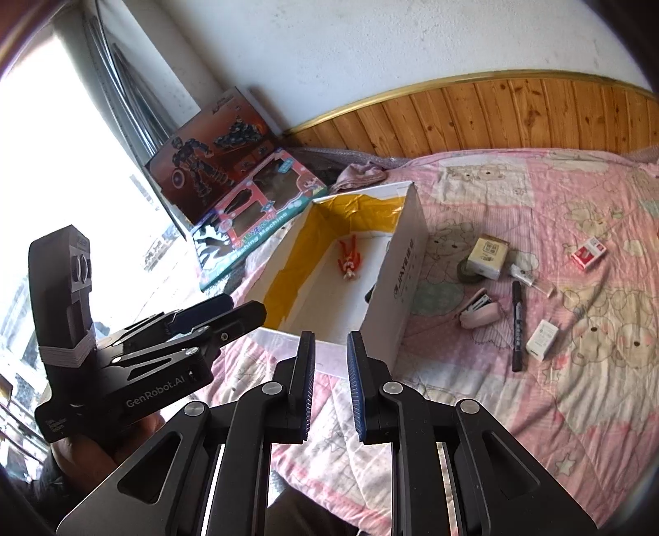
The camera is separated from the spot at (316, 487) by 23.9 centimetres.
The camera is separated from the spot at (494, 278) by 31.5 centimetres.
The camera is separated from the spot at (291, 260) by 48.6 centimetres.
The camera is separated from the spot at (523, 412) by 18.8 centimetres.
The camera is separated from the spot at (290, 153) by 86.0 centimetres.
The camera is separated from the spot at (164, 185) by 75.1 centimetres.
